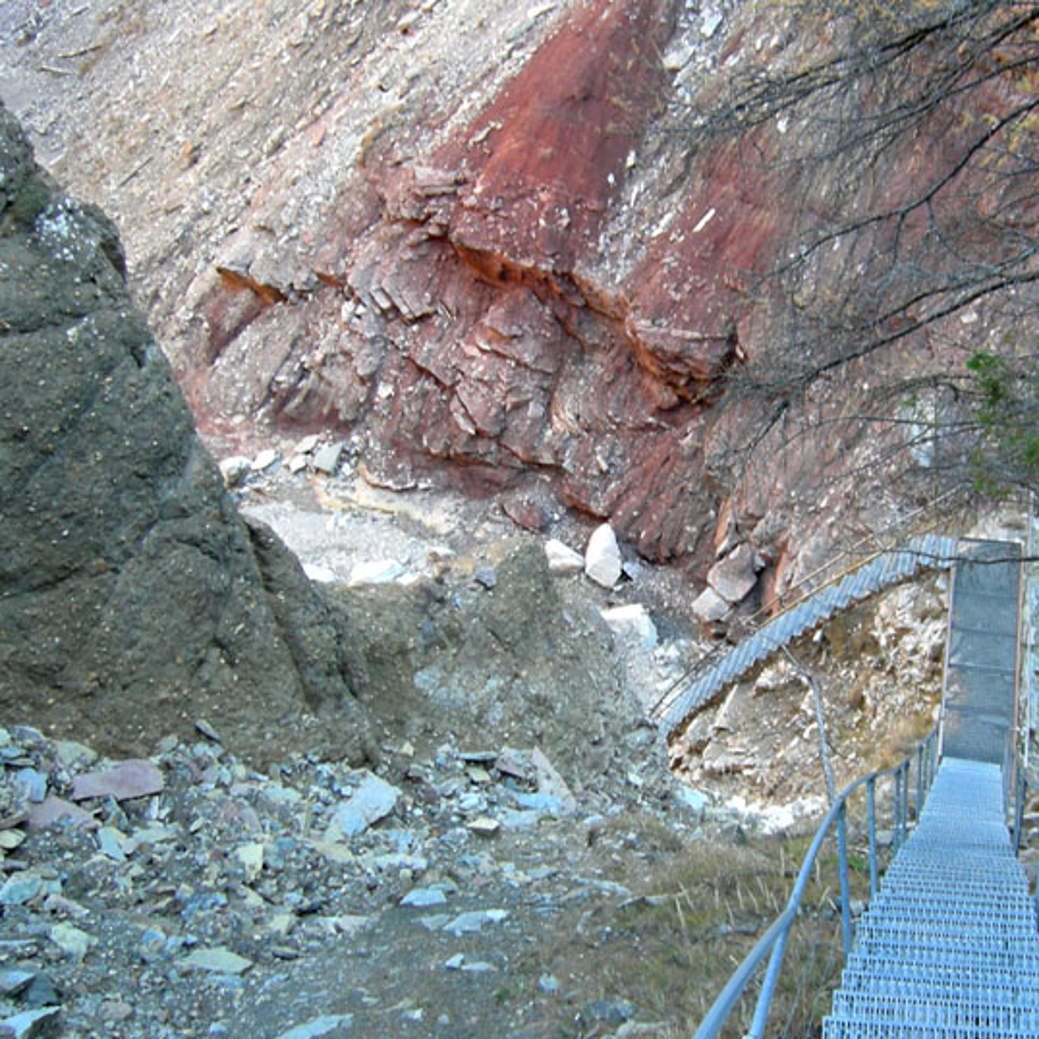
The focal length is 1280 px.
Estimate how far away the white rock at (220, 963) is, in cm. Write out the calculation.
Edge pixels: (185, 956), (251, 965)
Real span ≈ 30.1 cm
Apparent span = √((251 - 185)² + (965 - 956)²) = 67 px
Depth = focal length · real span / apparent span = 1280 · 30.1 / 67 = 575.0 cm
